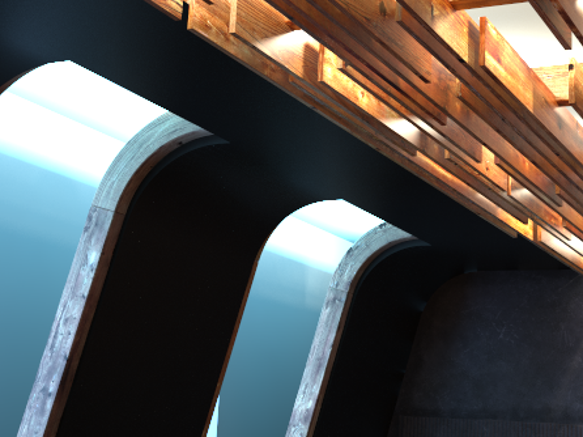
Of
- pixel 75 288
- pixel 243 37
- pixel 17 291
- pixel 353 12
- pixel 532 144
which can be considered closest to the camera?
pixel 353 12

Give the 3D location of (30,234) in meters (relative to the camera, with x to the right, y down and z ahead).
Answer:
(-1.75, 0.11, 7.66)

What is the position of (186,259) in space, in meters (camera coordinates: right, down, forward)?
(-0.66, 0.25, 7.20)

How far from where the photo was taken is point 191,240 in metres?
7.19

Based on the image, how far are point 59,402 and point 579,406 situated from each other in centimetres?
522

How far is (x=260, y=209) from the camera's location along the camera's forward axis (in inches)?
299

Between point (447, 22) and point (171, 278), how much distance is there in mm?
3309

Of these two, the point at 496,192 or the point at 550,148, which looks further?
the point at 496,192

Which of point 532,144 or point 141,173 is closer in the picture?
point 532,144

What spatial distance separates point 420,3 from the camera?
4013mm

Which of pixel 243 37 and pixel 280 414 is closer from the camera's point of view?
pixel 243 37

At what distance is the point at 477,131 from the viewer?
5.50 m

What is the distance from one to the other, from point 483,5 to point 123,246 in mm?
2996

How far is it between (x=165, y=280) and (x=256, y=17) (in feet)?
9.73

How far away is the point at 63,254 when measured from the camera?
7973 mm

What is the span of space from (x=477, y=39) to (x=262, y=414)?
6475mm

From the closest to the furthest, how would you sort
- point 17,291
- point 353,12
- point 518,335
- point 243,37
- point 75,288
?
1. point 353,12
2. point 243,37
3. point 75,288
4. point 17,291
5. point 518,335

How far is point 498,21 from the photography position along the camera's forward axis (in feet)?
18.9

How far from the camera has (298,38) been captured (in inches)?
186

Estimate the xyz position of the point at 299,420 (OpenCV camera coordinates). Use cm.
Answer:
(6, 161, 937)

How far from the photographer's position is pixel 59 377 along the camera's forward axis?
6441 millimetres

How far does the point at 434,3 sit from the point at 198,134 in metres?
2.50

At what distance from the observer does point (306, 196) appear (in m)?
7.64
